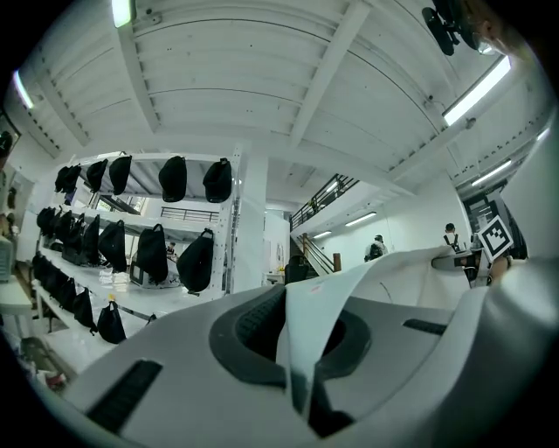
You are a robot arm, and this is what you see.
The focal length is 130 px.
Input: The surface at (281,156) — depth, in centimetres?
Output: Maybe 162.4 centimetres.
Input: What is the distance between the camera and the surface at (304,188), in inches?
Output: 283.7 inches or so.
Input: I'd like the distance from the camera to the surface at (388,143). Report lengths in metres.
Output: 1.463 metres.
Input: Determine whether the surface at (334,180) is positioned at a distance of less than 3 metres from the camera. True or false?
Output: False
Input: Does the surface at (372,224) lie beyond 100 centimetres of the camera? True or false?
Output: True
